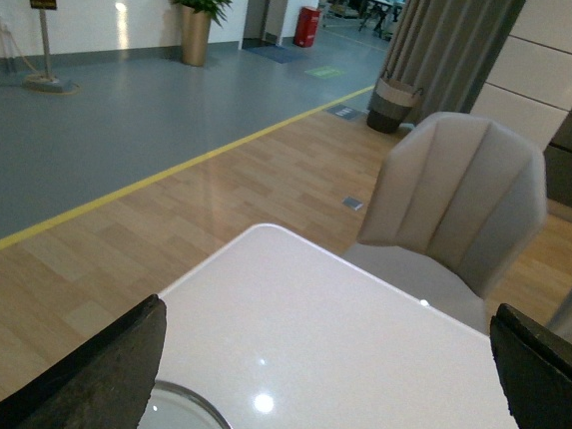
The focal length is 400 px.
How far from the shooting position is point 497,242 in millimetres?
1145

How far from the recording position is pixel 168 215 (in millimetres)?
2051

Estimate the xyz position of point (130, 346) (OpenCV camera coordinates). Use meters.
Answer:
(-0.032, 0.027, 0.080)

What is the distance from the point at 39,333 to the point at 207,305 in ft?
3.50

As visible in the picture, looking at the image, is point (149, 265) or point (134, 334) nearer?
point (134, 334)

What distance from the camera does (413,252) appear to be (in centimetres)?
135.4

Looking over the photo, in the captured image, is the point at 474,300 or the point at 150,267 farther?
the point at 150,267

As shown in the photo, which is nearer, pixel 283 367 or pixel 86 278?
pixel 283 367

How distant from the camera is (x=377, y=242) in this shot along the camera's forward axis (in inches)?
53.41

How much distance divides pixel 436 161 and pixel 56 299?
1.42 metres

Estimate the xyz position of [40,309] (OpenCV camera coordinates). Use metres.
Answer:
(-0.883, 0.343, 1.417)

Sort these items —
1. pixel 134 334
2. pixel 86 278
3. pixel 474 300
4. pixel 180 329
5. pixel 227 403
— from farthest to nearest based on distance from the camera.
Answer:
pixel 86 278 > pixel 474 300 > pixel 180 329 > pixel 227 403 > pixel 134 334

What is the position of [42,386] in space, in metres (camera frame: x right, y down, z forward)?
(-0.041, 0.029, 0.067)

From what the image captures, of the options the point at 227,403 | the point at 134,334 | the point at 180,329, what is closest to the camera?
the point at 134,334

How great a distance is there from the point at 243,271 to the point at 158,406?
27.5 cm

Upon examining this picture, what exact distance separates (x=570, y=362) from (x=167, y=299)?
0.57 m

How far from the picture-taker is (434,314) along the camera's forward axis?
67.8 cm

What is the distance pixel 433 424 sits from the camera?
1.639 ft

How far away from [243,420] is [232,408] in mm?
19

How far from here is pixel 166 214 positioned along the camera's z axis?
2063 millimetres

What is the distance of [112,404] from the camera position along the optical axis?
0.247 feet

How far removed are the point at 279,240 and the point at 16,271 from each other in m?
1.30

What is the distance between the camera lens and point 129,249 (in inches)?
70.07
